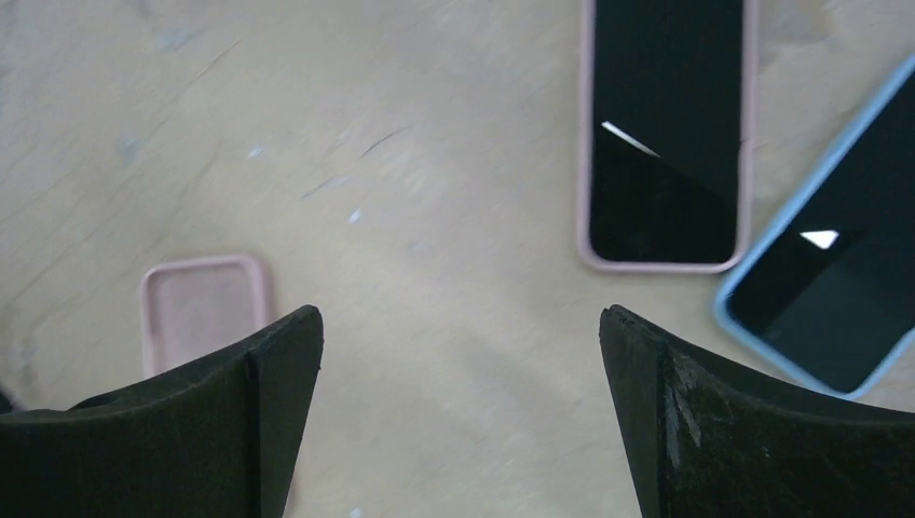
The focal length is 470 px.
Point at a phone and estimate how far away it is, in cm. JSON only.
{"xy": [668, 51], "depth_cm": 21.5}
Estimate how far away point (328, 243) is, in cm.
25.8
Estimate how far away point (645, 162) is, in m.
0.218
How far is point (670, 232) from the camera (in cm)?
21.7
